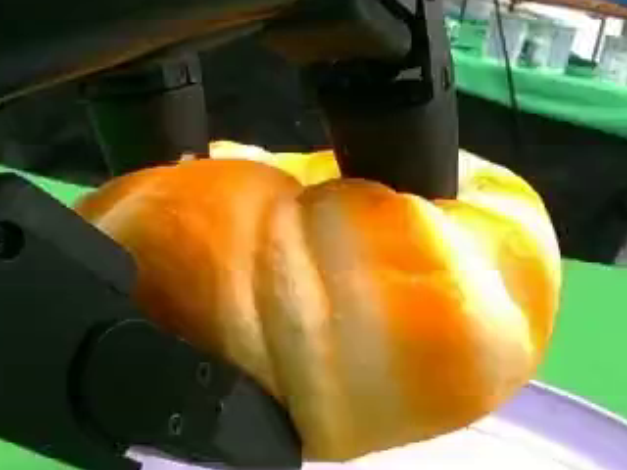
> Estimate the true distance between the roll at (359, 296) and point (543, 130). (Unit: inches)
approx. 33.6 in
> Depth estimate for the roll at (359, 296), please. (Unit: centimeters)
approx. 12.0 cm
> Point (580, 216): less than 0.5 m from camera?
nope
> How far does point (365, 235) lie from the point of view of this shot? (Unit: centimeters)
approx. 12.5 cm
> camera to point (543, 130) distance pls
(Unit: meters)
approx. 0.919 m
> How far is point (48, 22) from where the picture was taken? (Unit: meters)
approx. 0.065 m
